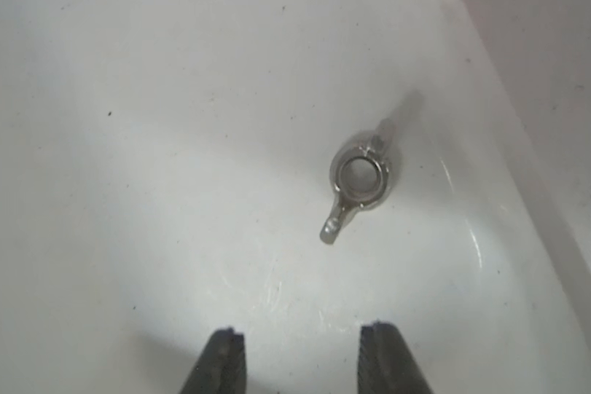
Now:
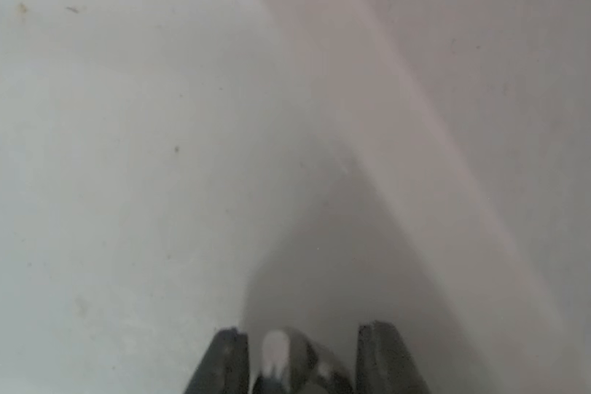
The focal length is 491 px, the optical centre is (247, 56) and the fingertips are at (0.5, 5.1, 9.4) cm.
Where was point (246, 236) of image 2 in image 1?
[317, 62]
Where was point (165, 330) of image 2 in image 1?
[261, 116]
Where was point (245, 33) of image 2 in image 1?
out of view
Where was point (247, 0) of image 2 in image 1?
out of view
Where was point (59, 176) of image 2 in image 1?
[206, 16]
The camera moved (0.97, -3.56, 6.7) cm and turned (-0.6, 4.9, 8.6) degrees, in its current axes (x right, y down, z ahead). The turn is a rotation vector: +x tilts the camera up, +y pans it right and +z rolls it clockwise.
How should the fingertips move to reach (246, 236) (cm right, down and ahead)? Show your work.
Same point in image 1: (317, 62)
Lens distortion: small
Corrected for the turn = (317, 62) rotated by (0.6, -4.9, -8.6) degrees = (274, 50)
Parallax in y = 50 - 236 = -186 px
Pixels from centre = 50 - 56 = -6 px
Depth = (focal length * move down - pixels from centre * move ahead) / parallax = (491 * (-3.56) - (-6) * 6.7) / (-186) = (-1747.96 - (-40.2)) / (-186) = -1707.76 / (-186) = 9.2 cm
Right of the camera ≈ 0.0 cm
Down from the camera ≈ 3.1 cm
From the fingertips = (right, down, depth) - fingertips = (0.0, 3.1, 9.2) - (0.5, 5.1, 9.4) = (-0.5, -2.0, -0.2) cm
Between the fingers? no
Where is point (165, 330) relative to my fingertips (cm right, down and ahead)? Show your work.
Same point in image 1: (261, 116)
Lens distortion: small
Corrected for the turn = (261, 116) rotated by (0.6, -4.9, -8.6) degrees = (228, 111)
Parallax in y = 111 - 330 = -219 px
Pixels from centre = 111 - 56 = 55 px
Depth = (focal length * move down - pixels from centre * move ahead) / parallax = (491 * (-3.56) - 55 * 6.7) / (-219) = (-1747.96 - 368.5) / (-219) = -2116.46 / (-219) = 9.7 cm
Right of the camera ≈ -1.6 cm
Down from the camera ≈ 5.1 cm
From the fingertips = (right, down, depth) - fingertips = (-1.6, 5.1, 9.7) - (0.5, 5.1, 9.4) = (-2.1, 0.0, 0.3) cm
Between the fingers? maybe
